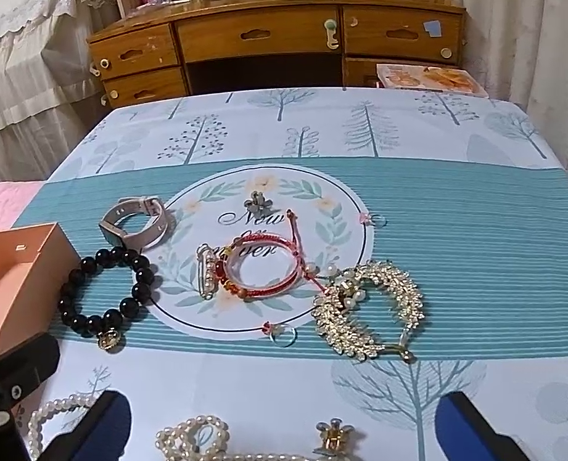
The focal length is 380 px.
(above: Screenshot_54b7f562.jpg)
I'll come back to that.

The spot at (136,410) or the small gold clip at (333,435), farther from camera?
the spot at (136,410)
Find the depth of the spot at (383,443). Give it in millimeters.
178 millimeters
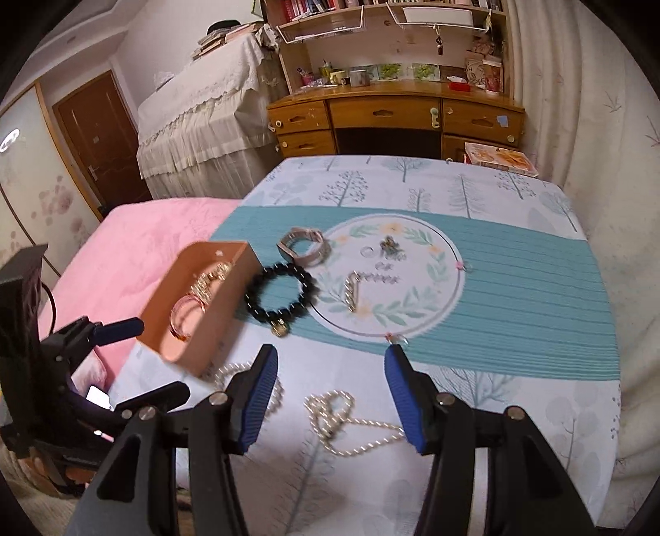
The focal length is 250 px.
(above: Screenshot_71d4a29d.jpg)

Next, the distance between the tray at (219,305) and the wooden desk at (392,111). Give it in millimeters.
1004 millimeters
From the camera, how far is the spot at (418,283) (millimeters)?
274 millimeters
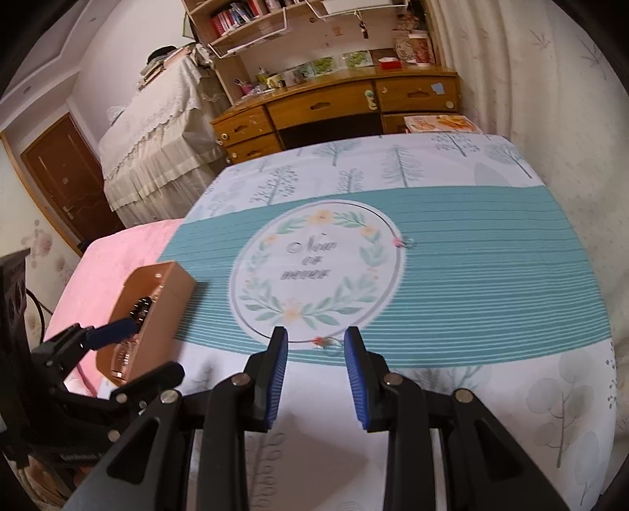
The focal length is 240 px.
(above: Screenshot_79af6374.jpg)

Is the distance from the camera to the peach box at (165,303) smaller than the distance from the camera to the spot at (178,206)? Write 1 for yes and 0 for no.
1
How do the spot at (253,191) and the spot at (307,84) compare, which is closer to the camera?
the spot at (253,191)
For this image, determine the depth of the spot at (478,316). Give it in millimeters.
164 millimeters
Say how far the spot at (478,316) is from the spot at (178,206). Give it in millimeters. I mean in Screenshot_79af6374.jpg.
1714 millimeters
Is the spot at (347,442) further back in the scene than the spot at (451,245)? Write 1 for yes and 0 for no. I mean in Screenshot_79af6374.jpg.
0
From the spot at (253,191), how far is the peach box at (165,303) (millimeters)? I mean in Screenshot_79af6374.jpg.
254 millimeters
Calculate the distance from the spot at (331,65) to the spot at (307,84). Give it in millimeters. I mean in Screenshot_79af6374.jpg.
454 millimeters
